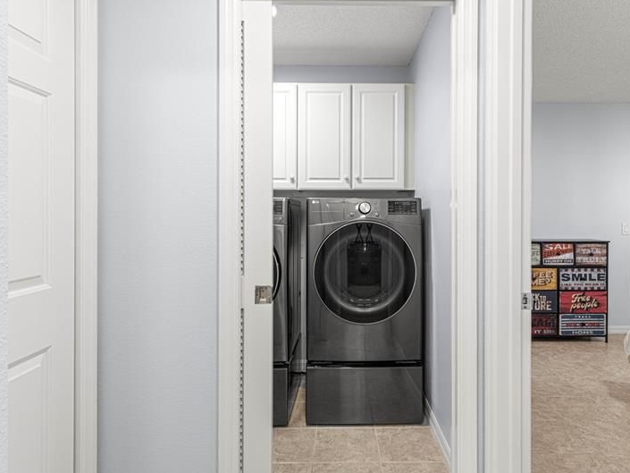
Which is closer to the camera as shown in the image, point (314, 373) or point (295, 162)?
point (314, 373)

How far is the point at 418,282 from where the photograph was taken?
10.4 feet

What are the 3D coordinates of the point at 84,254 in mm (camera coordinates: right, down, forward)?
(-763, 57, 1815)

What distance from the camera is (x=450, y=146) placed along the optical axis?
6.17 ft

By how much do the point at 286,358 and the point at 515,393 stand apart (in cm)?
180

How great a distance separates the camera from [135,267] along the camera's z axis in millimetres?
1887

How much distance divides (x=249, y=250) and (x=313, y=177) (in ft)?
7.00

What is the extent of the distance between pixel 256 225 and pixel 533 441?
6.94 feet

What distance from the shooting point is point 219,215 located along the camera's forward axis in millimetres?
1850

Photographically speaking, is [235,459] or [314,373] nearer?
[235,459]

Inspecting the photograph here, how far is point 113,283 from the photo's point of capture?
1894 millimetres

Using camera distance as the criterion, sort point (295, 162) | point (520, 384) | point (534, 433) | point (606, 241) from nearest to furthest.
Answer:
1. point (520, 384)
2. point (534, 433)
3. point (295, 162)
4. point (606, 241)

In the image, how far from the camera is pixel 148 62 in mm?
1846

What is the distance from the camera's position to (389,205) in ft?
10.3

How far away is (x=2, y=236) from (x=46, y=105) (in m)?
0.92

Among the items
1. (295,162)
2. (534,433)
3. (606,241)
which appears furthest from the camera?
(606,241)

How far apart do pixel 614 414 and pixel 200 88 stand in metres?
3.15

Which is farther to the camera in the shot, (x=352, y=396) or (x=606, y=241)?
(x=606, y=241)

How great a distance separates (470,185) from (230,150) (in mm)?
834

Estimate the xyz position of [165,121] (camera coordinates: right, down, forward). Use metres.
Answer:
(-0.52, -0.40, 1.86)

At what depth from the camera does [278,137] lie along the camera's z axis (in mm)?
3931

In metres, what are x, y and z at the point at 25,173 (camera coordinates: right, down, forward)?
(-0.81, -0.18, 1.53)

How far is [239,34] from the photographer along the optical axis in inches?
72.0
